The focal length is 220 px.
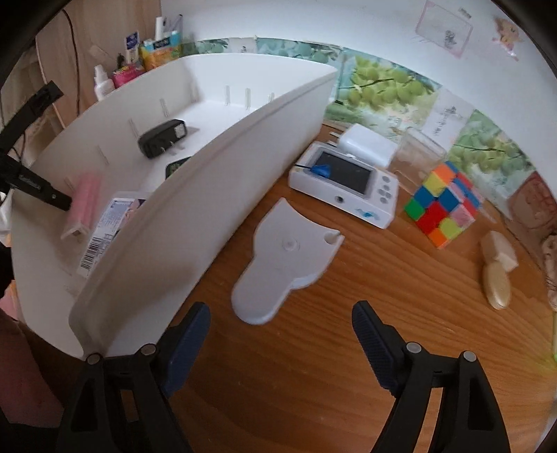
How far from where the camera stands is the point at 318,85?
0.519ft

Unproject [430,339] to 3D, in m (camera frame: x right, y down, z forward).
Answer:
(0.121, 0.086, 0.121)

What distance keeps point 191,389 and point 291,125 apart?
20.2 centimetres

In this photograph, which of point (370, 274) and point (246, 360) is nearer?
point (246, 360)

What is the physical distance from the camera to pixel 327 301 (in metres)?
0.139

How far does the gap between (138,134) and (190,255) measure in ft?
0.817

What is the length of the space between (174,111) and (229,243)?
0.262m

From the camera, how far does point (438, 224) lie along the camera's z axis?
15.4 centimetres

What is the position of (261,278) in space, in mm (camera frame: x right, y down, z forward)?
(-10, 32, 132)

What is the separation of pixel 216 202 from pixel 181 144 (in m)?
0.170

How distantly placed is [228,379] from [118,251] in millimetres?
102

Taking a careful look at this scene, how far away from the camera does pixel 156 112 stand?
25.1 centimetres

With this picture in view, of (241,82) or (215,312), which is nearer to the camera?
(215,312)

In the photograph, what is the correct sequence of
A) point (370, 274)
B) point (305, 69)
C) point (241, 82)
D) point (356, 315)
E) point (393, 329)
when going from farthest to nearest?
1. point (241, 82)
2. point (305, 69)
3. point (370, 274)
4. point (356, 315)
5. point (393, 329)

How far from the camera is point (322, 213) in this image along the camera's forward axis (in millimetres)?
178

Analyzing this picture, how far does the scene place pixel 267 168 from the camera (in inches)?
6.24

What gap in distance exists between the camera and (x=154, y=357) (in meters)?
0.060

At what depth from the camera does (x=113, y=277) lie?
0.061 metres

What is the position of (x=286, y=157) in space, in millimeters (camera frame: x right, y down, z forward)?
(7, -61, 183)

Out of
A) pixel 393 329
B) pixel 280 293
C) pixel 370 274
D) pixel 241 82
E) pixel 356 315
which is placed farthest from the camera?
pixel 241 82

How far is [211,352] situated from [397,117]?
0.385 meters

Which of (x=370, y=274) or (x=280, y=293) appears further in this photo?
(x=370, y=274)

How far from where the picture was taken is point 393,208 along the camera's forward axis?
15.7 cm
